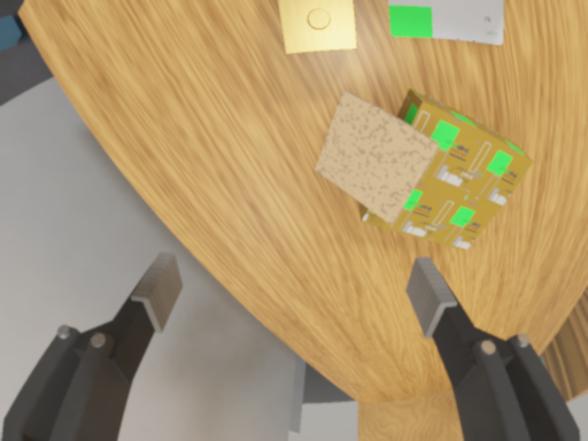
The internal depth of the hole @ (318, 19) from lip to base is 19 mm.
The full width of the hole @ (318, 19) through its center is 12 mm.
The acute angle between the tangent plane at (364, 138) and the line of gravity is 53 degrees.
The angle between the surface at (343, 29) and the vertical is 90 degrees.
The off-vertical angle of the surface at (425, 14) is 90 degrees.
